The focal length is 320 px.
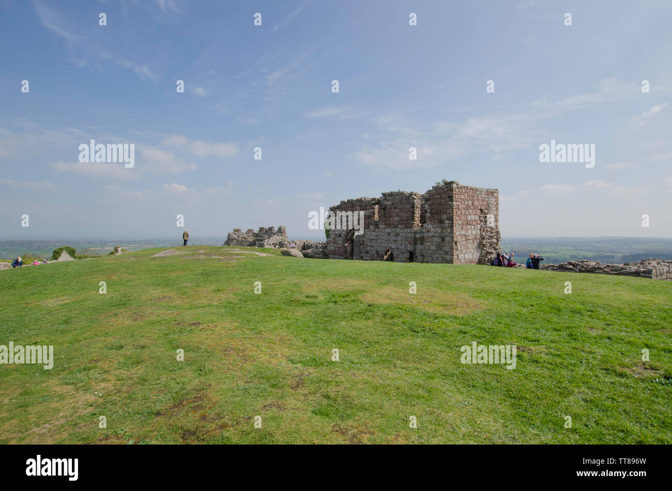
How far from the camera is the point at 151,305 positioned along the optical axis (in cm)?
1188

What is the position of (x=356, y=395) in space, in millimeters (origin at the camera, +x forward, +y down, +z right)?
(6035, 2796, 379)

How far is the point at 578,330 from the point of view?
7.91m

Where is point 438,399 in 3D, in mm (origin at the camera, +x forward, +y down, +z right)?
(5824, 2772, 1840)

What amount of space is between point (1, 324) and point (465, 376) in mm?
13847

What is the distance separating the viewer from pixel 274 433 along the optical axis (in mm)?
4930

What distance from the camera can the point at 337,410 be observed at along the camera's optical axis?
5578mm

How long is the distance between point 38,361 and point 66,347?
657mm

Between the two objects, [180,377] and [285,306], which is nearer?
[180,377]

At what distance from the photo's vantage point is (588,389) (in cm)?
582

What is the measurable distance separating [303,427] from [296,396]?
99 cm

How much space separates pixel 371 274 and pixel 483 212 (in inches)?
538

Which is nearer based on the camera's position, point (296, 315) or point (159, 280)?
point (296, 315)

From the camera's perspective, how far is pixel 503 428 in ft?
16.5

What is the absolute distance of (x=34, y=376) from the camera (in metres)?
7.16

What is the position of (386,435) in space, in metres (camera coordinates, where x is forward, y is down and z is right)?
(4.88, 2.86, 0.76)

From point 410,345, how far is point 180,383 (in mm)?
5213

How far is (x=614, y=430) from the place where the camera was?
4.85 m

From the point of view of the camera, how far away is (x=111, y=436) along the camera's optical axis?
494 cm

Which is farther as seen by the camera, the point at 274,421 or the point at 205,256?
the point at 205,256

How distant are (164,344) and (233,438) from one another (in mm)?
4791
